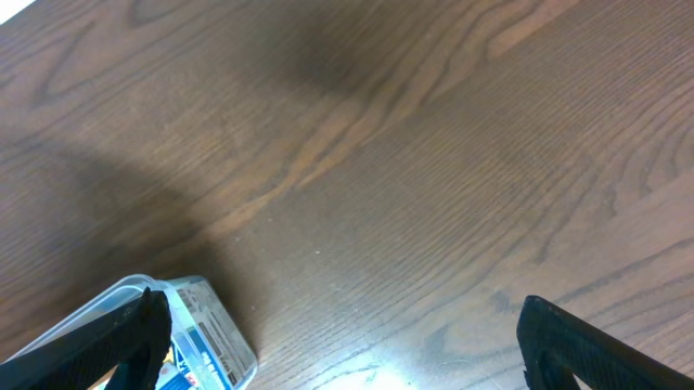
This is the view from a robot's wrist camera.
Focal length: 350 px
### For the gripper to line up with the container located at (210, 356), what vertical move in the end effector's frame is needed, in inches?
6.2 inches down

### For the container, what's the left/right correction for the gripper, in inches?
4.1 inches left

